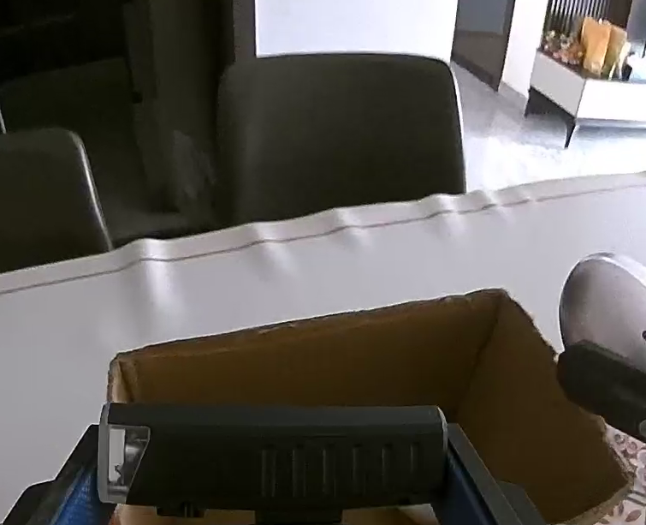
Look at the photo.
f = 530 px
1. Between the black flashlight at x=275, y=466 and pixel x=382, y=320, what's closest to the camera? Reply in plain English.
Looks like the black flashlight at x=275, y=466.
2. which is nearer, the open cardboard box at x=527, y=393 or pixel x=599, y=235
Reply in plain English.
The open cardboard box at x=527, y=393.
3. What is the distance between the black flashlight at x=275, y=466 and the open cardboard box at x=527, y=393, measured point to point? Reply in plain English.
Around 9.6 inches, point to point.
